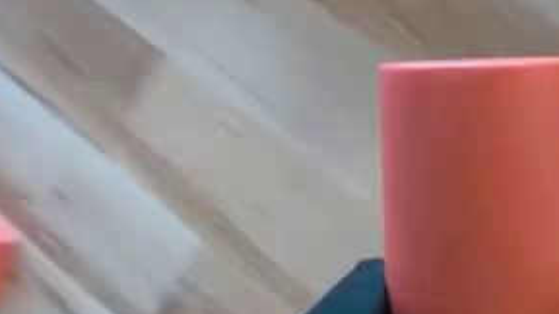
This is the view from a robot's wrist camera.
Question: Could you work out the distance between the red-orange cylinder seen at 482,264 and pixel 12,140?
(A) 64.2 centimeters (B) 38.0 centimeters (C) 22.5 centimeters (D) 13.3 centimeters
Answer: C

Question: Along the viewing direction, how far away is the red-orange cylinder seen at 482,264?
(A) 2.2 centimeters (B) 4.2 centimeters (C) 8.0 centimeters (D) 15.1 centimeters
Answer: C

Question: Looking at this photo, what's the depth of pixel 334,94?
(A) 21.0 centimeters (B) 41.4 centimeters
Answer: A

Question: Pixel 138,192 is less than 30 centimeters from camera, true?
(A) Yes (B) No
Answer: A

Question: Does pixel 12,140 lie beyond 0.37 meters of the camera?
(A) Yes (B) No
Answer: B

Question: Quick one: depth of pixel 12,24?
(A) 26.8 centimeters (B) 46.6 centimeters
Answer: A

